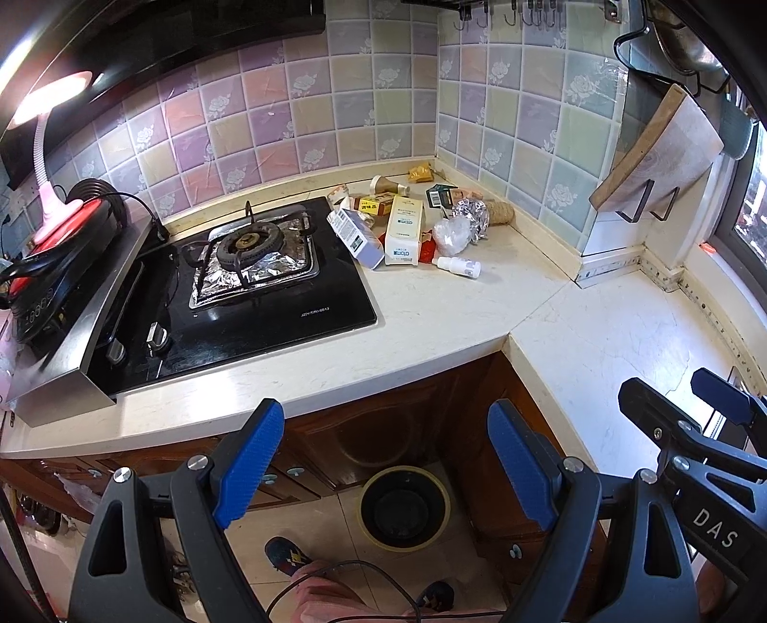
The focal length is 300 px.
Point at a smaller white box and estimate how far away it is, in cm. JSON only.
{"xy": [356, 234], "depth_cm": 41.6}
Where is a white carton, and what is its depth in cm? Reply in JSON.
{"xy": [405, 230], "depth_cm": 42.2}
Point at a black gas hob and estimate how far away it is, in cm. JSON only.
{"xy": [269, 293], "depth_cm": 39.6}
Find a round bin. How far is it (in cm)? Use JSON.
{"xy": [405, 509], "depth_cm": 77.4}
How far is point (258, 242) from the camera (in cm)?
43.8
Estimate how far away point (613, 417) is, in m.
0.248
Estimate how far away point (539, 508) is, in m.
0.062
